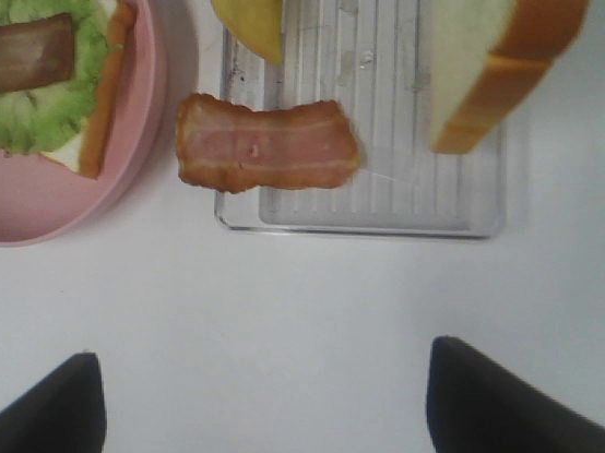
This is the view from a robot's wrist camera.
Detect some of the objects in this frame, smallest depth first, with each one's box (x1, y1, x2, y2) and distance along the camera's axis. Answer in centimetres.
1. bread slice: [429, 0, 590, 154], 18.5 cm
2. bacon slice: [177, 94, 359, 193], 26.7 cm
3. clear plastic tray: [215, 0, 506, 238], 30.3 cm

